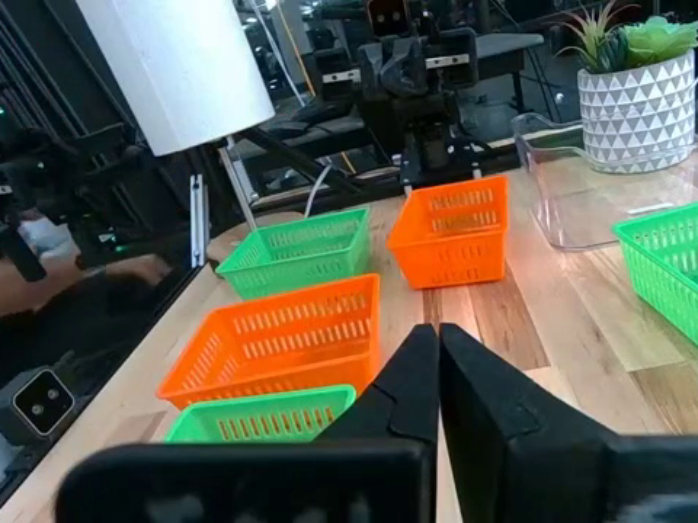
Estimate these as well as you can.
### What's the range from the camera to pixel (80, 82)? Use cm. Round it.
284 centimeters

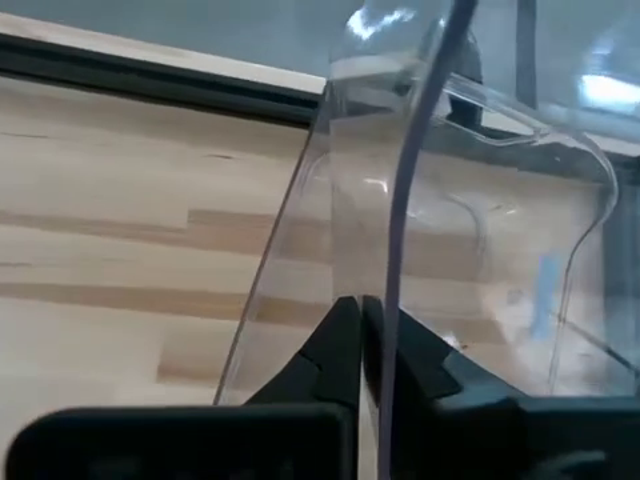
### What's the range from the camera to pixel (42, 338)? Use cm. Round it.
26 centimeters

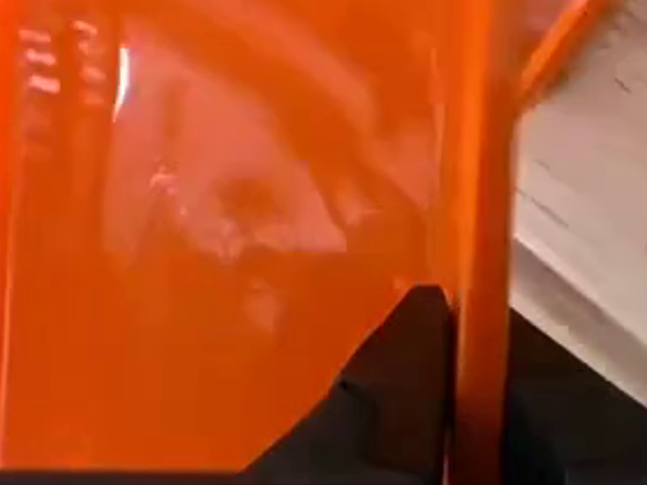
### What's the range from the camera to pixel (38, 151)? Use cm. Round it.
17 centimeters

